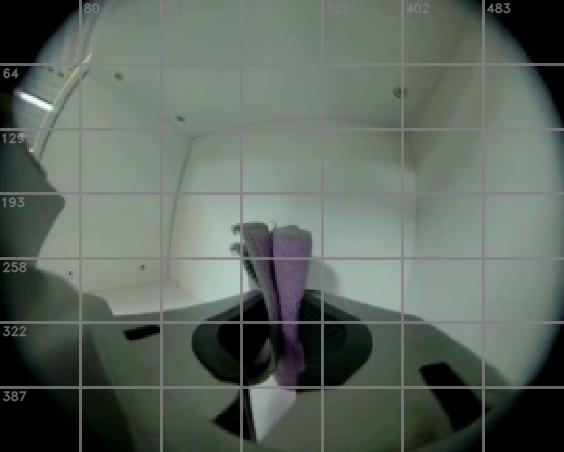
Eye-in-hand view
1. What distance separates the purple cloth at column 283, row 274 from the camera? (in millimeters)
89
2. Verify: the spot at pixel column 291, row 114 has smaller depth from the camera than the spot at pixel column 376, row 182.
No
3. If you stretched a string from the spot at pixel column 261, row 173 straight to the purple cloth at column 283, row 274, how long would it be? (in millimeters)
139
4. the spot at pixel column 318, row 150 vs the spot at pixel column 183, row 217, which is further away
spot at pixel column 183, row 217
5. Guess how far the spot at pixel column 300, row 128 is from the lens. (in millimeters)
161
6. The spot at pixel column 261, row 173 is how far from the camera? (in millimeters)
174
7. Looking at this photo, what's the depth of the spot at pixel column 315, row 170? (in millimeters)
154
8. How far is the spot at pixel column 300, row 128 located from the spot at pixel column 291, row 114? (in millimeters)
24
